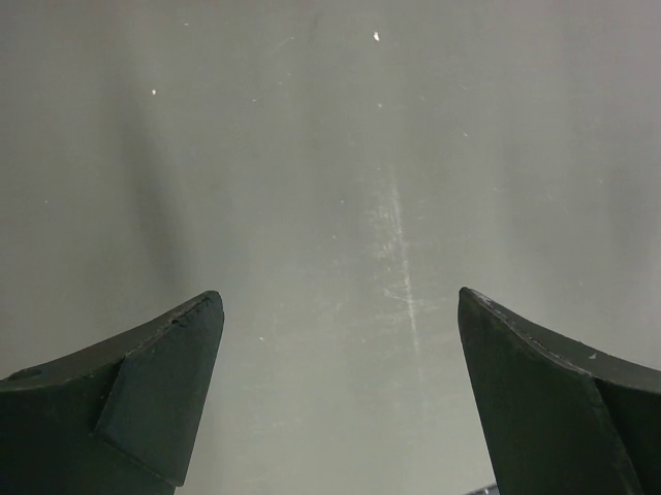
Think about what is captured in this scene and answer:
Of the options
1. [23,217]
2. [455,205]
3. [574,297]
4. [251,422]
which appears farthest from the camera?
[574,297]

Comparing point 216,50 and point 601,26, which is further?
point 601,26

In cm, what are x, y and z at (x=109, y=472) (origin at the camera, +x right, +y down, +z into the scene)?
(-4.5, 4.5, 8.0)

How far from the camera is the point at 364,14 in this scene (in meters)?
0.304

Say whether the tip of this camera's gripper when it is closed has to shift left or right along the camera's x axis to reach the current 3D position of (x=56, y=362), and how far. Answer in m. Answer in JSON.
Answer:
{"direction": "left", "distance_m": 0.059}

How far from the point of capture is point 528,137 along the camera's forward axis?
346mm

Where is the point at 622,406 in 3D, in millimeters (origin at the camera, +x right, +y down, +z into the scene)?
(44, 24, 61)

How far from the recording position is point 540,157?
1.150 feet

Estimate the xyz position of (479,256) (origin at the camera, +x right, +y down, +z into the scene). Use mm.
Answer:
(123, 7, 344)

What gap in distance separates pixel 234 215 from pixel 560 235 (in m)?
0.285

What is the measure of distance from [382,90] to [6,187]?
0.269 m

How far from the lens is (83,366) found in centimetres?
8.0

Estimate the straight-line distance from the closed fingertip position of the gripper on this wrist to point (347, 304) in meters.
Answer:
0.173

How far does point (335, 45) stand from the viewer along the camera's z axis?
301 millimetres

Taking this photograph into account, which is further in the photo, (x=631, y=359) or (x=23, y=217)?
(x=631, y=359)

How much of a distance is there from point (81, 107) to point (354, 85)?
191mm

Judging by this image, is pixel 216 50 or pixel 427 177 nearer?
pixel 216 50

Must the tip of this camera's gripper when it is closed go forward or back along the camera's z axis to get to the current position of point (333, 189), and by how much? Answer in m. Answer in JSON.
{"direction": "forward", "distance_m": 0.161}

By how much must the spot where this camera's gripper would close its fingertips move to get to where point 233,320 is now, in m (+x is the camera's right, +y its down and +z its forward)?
(-0.077, 0.035, 0.151)

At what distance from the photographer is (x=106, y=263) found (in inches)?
10.91

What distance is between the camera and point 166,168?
0.281 metres

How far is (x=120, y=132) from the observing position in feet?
0.892

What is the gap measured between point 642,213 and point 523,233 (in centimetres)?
13.5

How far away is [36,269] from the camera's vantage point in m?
0.267

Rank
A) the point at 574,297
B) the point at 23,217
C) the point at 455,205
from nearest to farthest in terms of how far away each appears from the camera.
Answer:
the point at 23,217 < the point at 455,205 < the point at 574,297

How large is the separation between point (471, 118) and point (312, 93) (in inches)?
5.26

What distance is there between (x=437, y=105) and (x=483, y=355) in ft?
0.832
